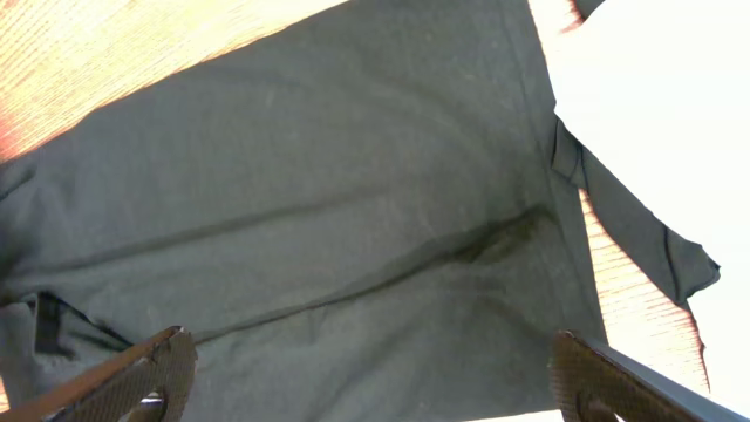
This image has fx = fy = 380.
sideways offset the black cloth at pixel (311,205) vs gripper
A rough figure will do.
5 cm left
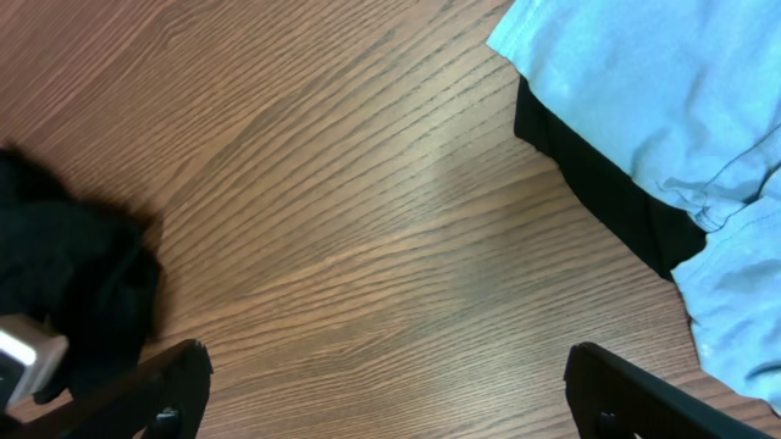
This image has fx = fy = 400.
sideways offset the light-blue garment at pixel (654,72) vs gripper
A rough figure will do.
14 cm right
